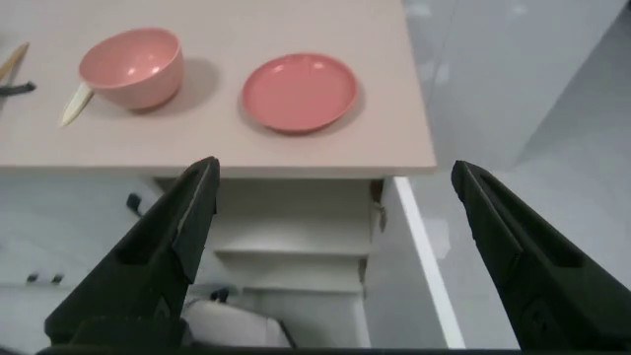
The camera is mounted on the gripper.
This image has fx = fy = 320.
Where along the depth axis is the surface at <306, 298>, counting from the camera? I need it in centimeters. Round it. Number only.
108
Where along the depth axis is the surface at <519, 101>, counting from the camera? I need it in centimeters. Round it. Number only.
108
Where along the depth axis is the surface at <17, 200>, counting from the camera? I need it in centimeters. Round it. Number only.
57
Where along the depth axis is the surface at <590, 225>, counting from the camera? I need it in centimeters. Round it. Number only.
116
Where along the depth axis is the surface at <511, 58>, counting from the camera? I need it in centimeters. Round it. Number only.
94
